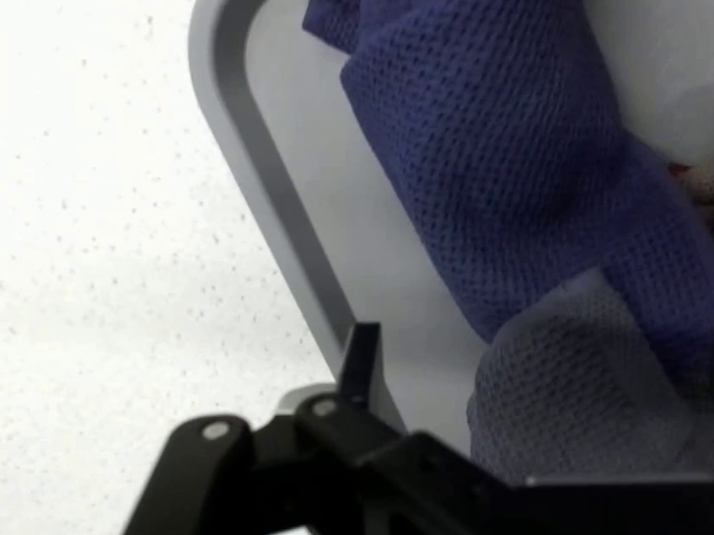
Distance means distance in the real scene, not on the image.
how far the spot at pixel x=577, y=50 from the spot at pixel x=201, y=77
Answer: 165 millimeters
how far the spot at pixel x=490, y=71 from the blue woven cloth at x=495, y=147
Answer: 26 millimeters
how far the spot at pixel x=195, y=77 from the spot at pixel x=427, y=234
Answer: 133 millimeters
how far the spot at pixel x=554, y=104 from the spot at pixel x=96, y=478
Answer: 373 millimeters
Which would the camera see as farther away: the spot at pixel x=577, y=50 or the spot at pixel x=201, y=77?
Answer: the spot at pixel x=201, y=77
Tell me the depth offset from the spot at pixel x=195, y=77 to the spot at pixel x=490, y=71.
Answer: -88 millimeters
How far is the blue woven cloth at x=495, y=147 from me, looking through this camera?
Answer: 208 millimeters
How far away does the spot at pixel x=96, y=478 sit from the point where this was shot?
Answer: 421 millimeters
